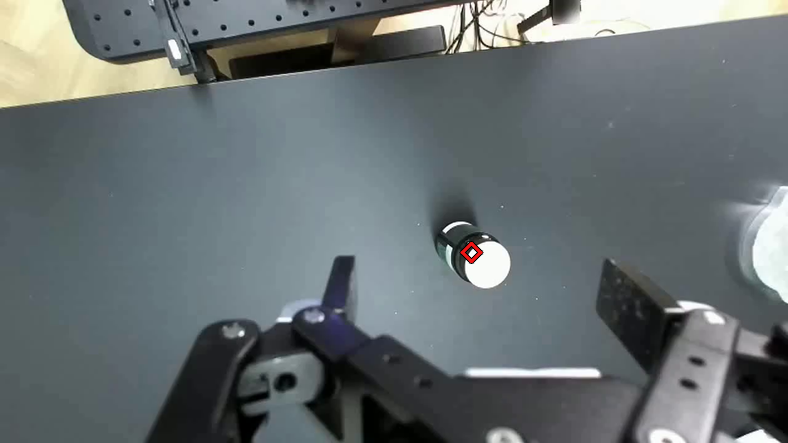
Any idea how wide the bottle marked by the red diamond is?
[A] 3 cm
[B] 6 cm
[B]
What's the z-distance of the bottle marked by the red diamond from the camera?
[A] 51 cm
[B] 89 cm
[A]
